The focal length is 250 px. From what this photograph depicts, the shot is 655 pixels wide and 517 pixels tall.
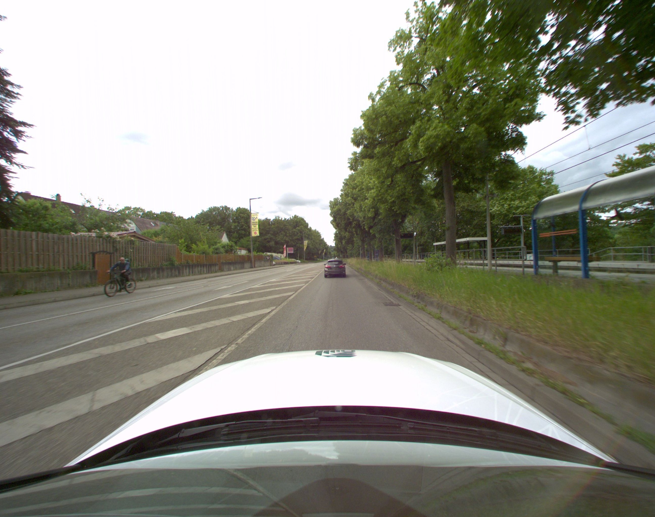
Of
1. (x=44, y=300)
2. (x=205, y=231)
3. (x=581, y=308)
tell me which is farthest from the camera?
(x=205, y=231)

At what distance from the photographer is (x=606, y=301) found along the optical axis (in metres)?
3.55

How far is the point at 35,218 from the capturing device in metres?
16.9

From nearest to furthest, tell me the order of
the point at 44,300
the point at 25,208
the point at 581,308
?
the point at 581,308
the point at 44,300
the point at 25,208

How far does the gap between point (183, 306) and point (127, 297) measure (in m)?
4.43

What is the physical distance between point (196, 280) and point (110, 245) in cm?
561

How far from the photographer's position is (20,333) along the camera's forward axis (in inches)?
211

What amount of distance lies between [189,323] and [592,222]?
128 feet

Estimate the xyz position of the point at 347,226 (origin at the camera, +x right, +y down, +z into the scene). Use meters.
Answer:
(1.76, -3.53, 28.95)

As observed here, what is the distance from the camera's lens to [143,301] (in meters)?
9.48

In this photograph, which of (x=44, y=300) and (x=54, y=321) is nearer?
(x=54, y=321)

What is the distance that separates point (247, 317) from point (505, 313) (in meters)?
5.51

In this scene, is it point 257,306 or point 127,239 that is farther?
point 127,239

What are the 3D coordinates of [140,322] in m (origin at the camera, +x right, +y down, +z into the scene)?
(-4.64, 1.57, 5.92)

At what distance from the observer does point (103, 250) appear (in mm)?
14708

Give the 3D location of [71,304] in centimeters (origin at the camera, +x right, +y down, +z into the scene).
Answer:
(-946, 171, 890)

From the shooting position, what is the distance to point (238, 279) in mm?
18973

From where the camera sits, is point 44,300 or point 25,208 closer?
point 44,300

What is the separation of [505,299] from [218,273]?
2772 cm

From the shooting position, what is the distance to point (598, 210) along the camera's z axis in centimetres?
2757

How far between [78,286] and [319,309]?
14.2 metres

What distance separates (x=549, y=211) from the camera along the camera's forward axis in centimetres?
709

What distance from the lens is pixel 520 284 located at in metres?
5.07
